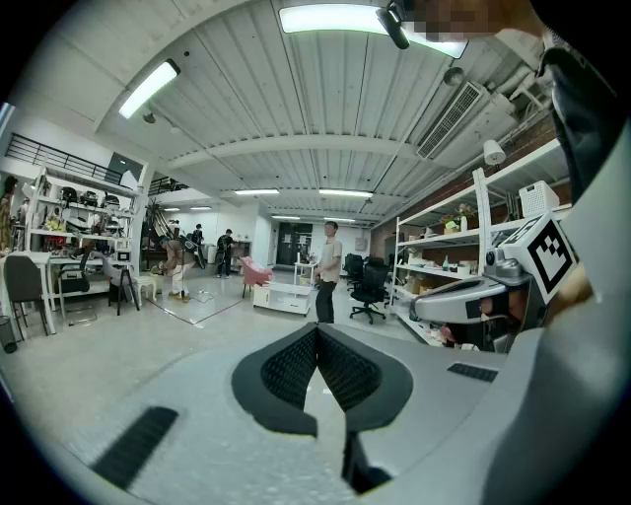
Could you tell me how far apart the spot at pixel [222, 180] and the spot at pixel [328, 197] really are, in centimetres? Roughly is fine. Looks like 325 cm.
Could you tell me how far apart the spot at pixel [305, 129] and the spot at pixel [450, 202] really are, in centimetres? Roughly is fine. Looks like 223 cm.
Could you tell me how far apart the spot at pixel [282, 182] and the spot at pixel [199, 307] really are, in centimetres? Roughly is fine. Looks like 347 cm.
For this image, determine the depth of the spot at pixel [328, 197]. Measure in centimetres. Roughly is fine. It's 453 cm away.
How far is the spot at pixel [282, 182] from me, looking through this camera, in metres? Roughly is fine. That's 3.82 m.
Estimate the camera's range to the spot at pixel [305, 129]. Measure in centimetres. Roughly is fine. Its depth is about 190 cm.
